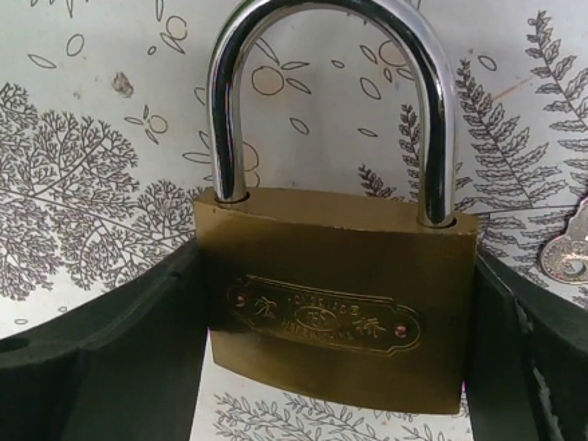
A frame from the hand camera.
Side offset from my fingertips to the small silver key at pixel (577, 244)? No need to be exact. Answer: 7 centimetres right
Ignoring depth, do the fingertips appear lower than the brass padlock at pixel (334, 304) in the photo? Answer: no
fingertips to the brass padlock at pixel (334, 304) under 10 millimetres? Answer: no
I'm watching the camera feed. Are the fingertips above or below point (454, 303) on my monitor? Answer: above
